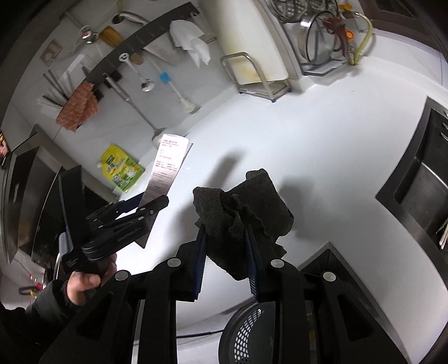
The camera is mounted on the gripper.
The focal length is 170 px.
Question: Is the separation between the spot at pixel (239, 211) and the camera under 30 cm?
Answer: yes

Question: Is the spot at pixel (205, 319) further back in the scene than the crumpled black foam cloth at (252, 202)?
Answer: yes

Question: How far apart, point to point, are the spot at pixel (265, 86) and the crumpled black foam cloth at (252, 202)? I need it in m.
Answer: 0.401 m

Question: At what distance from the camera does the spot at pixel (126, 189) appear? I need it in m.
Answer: 0.614 m

